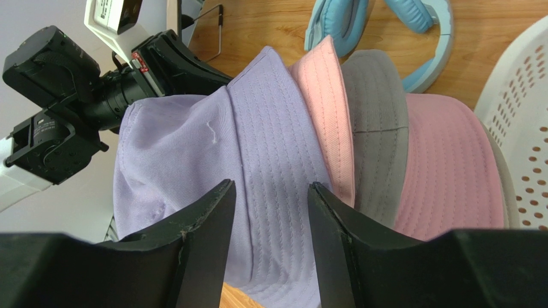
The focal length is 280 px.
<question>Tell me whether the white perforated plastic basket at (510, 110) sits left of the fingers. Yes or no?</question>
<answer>no</answer>
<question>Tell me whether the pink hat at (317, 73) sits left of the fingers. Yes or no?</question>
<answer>no</answer>
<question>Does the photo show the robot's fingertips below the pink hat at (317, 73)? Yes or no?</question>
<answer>Yes.</answer>
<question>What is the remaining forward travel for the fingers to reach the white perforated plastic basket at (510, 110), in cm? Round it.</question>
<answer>11 centimeters in the pointing direction.</answer>
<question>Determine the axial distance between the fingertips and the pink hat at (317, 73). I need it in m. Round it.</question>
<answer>The pink hat at (317, 73): 0.06 meters.</answer>
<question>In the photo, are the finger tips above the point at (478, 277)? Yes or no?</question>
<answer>Yes.</answer>
